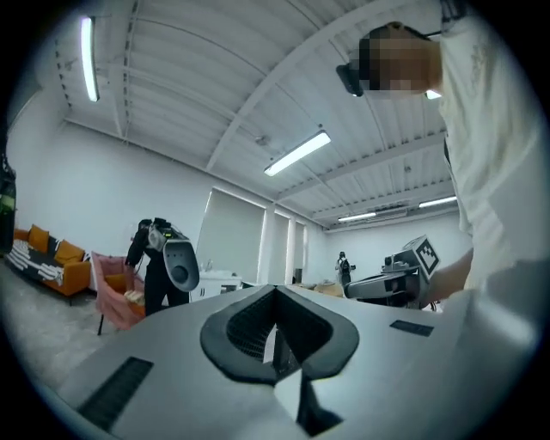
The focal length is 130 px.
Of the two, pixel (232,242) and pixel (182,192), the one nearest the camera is pixel (182,192).
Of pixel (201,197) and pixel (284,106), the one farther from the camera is pixel (201,197).
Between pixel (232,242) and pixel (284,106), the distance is 2.75 meters.
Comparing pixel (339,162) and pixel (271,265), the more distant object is pixel (271,265).
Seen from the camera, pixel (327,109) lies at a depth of 1.25 meters.
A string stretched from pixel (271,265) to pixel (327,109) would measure 3.47 meters.
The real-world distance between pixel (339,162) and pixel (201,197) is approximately 2.83 meters.
